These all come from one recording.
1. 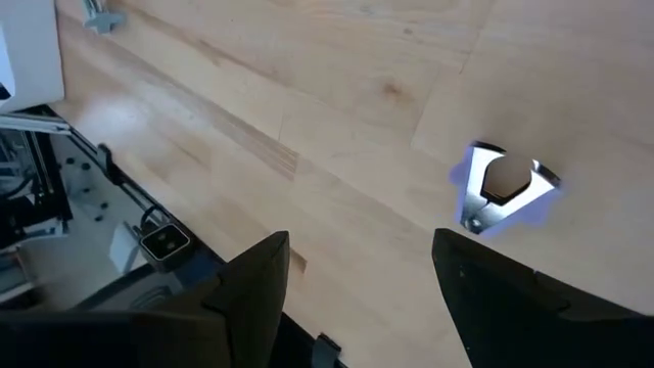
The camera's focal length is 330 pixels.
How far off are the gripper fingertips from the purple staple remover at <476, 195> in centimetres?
~8.7 cm.
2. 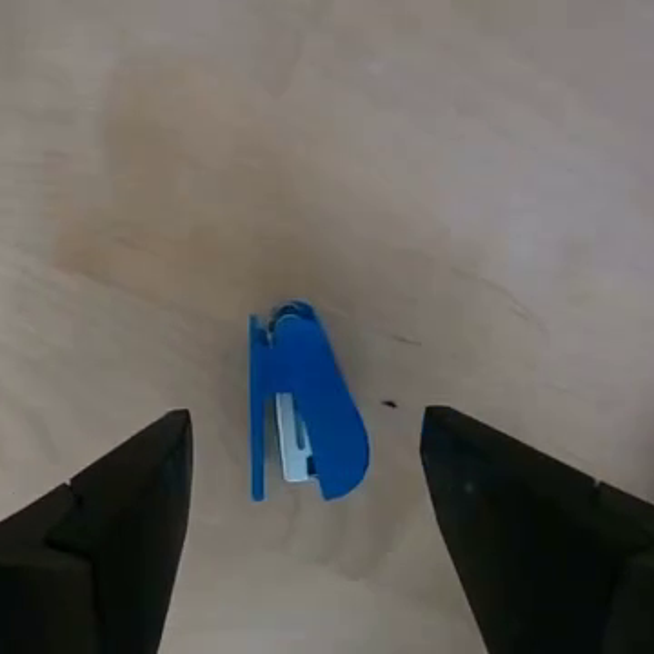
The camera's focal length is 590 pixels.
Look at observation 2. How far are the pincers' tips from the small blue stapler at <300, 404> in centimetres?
~0.7 cm.
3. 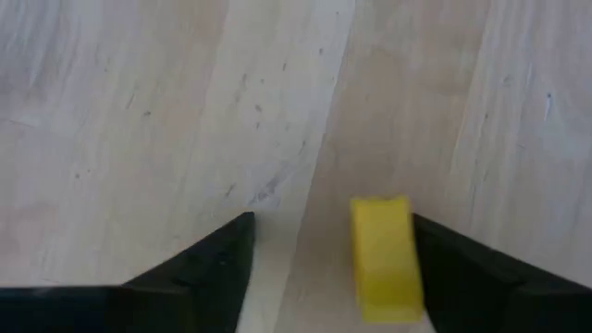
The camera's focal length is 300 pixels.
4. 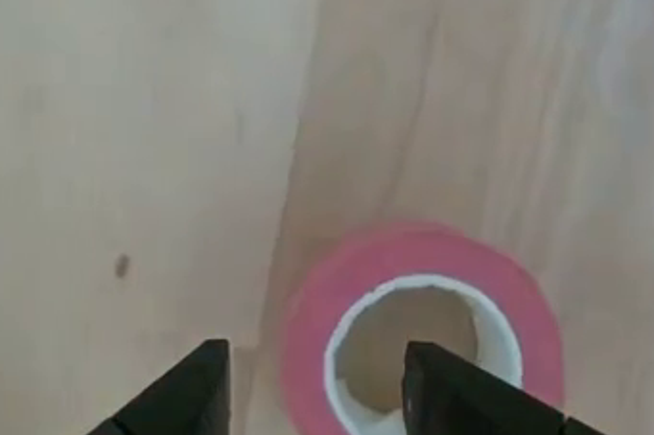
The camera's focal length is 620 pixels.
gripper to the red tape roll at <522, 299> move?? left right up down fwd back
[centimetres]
Right 4.7 cm, then up 0.1 cm, then forward 2.4 cm.
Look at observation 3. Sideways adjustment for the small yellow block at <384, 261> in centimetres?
Right 1.4 cm.
